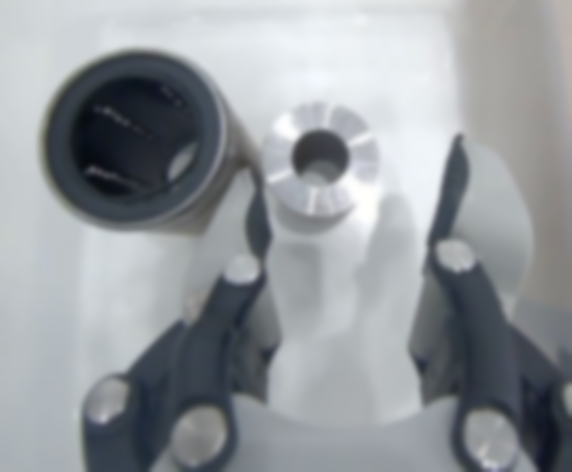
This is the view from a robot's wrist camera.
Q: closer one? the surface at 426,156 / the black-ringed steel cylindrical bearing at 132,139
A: black-ringed steel cylindrical bearing at 132,139
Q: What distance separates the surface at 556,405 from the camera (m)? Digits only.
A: 0.064
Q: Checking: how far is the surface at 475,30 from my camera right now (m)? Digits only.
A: 0.147
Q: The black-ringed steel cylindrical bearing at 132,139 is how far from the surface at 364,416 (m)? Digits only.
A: 0.141
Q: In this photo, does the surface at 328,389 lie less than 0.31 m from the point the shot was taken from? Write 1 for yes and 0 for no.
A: 1
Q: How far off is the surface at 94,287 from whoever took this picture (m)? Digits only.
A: 0.183
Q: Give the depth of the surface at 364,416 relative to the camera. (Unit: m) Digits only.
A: 0.171
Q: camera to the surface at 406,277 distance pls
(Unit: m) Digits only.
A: 0.169
